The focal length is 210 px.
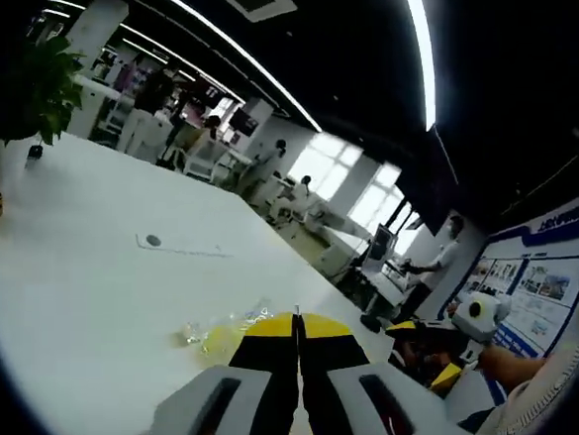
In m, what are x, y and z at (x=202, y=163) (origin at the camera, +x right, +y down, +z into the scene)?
(-1.117, -0.678, 2.461)

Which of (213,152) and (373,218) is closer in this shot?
(213,152)

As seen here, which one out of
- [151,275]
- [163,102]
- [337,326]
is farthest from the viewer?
[163,102]

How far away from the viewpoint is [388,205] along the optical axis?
469.3 cm

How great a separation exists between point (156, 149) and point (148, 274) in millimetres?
2957

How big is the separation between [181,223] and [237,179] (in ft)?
11.44

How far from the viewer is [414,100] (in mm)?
2162

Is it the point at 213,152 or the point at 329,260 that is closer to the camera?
the point at 213,152

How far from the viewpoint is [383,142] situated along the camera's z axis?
383.0cm

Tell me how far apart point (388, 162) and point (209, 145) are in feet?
14.33

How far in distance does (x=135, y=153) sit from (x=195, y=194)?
7.392ft

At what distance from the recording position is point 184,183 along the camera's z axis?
0.89m

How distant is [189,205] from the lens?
73.4 centimetres

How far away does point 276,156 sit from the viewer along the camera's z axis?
12.215 feet

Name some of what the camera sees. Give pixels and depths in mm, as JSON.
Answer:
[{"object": "crumpled wrapper", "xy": [219, 333], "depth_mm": 291}]

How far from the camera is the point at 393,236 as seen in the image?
1.13 metres

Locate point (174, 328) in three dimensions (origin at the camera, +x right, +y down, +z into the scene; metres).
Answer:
(-0.195, 0.186, 0.278)

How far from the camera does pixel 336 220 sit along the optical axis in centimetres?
513.9
